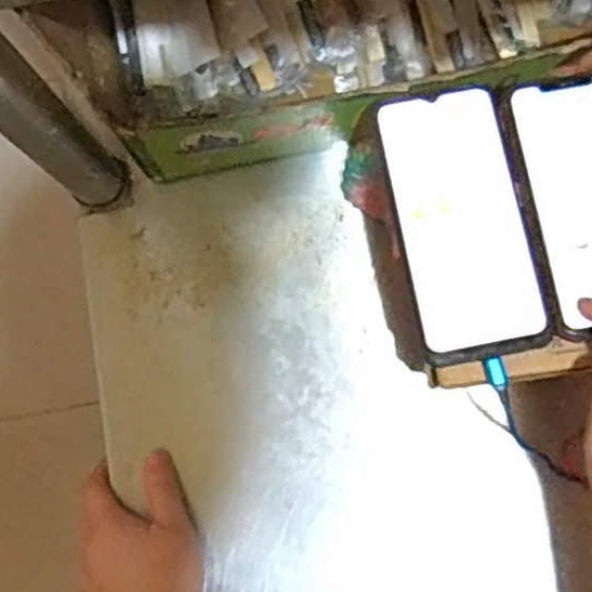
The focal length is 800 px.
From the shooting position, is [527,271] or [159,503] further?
[159,503]

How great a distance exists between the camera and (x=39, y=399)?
137.1 centimetres

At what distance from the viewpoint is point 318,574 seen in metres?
0.533

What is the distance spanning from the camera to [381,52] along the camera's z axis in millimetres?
550

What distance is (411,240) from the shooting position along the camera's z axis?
462 mm

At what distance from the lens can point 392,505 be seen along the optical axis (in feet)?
1.777

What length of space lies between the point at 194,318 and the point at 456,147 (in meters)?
0.218

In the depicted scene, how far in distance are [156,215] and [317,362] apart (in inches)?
6.21

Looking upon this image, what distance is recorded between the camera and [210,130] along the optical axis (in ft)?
1.644

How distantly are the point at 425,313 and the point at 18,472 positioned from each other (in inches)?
42.74

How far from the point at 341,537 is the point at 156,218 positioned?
0.257 metres

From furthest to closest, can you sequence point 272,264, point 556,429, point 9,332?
1. point 9,332
2. point 272,264
3. point 556,429

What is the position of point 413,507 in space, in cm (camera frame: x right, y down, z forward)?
(8.0, 14.2, 54.2)

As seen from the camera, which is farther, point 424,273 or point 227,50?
point 227,50

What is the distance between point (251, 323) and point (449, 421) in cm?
15.2

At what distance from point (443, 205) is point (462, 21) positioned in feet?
0.568

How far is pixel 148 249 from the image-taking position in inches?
22.66

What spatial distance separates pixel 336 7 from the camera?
1.803 feet

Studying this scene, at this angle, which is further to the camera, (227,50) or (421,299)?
(227,50)

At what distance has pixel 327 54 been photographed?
21.29 inches

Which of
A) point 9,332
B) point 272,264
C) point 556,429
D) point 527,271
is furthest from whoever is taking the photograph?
point 9,332

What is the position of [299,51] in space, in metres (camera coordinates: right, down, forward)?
(0.002, -0.169, 0.543)

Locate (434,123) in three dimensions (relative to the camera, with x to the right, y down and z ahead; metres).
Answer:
(0.083, -0.104, 0.473)
